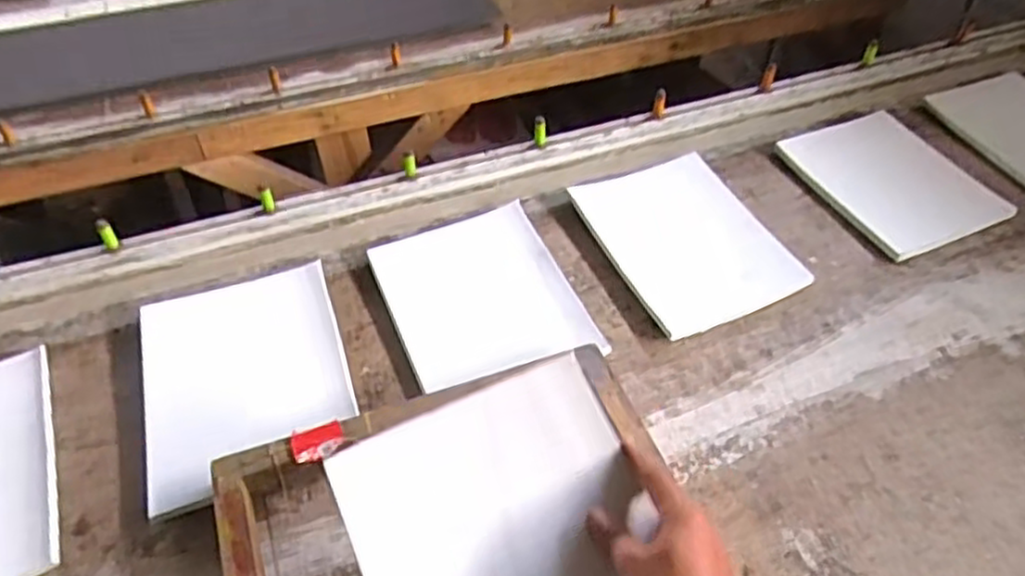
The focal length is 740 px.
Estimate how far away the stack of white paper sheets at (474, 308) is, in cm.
89.3
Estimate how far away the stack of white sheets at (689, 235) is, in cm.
97.1
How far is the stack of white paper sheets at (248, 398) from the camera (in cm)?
82.4
